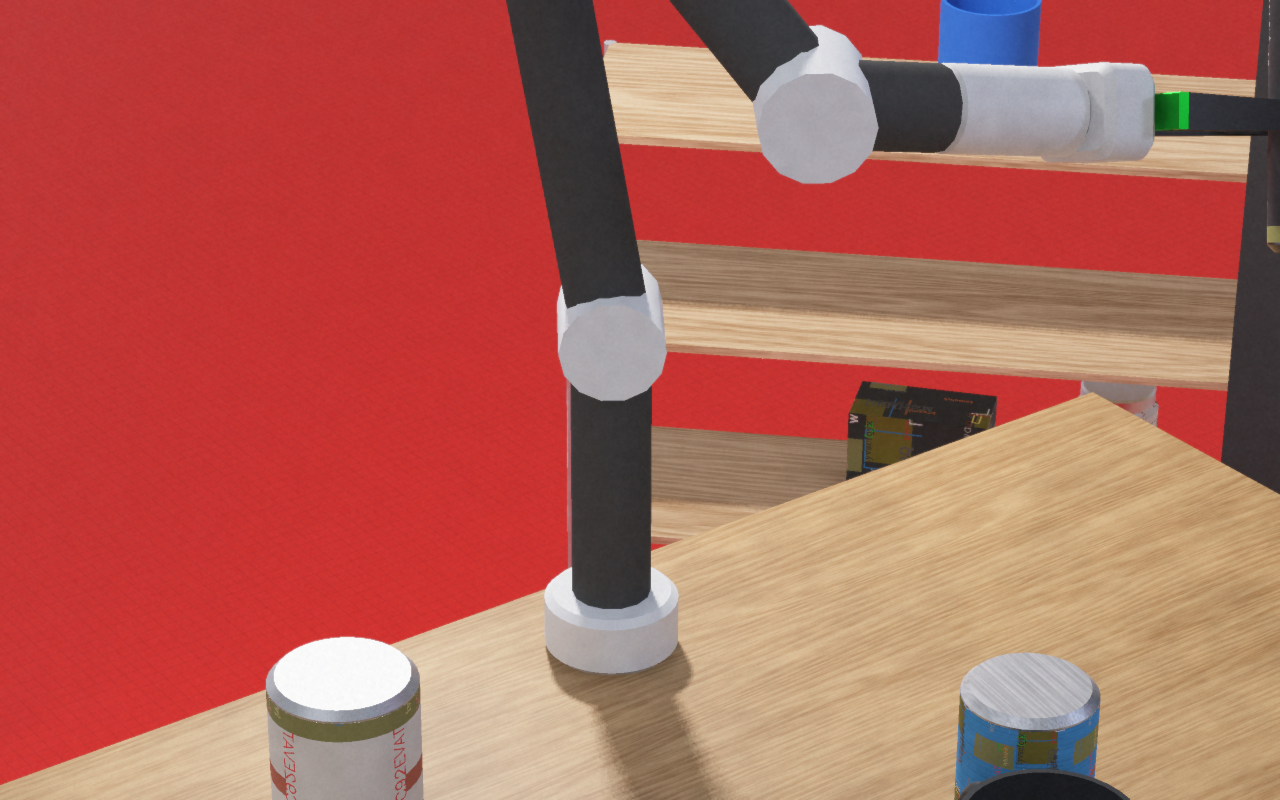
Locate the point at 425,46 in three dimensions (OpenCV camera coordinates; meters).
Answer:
(-0.323, -0.532, 5.165)

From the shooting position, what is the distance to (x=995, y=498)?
203.0 centimetres

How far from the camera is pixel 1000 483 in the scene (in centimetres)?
204.7

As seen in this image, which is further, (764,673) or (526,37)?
(764,673)

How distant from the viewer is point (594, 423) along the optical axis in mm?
1798

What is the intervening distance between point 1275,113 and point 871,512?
0.42 meters

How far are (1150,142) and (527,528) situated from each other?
2249 mm

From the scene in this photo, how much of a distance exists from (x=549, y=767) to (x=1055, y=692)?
29.6cm

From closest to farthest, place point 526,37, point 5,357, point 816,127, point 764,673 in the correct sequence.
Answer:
point 816,127, point 526,37, point 764,673, point 5,357

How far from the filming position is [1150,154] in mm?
2848

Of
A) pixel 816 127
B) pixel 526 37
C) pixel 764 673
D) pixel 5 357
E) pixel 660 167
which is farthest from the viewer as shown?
pixel 660 167

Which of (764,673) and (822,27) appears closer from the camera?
(822,27)

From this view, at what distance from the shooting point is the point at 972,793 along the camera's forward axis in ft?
5.10

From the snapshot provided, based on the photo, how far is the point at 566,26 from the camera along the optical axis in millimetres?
1694

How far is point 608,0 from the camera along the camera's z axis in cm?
534.0

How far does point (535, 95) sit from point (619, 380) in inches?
6.28

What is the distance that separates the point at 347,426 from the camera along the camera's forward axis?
4077 millimetres

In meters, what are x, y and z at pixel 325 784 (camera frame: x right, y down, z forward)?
(-0.150, 0.183, 1.634)

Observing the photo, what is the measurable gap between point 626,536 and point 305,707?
26.6 centimetres

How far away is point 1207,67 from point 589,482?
343.9 cm

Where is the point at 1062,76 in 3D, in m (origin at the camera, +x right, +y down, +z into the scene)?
(0.204, -0.156, 1.656)

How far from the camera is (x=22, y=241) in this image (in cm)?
454.0

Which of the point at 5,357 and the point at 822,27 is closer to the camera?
the point at 822,27
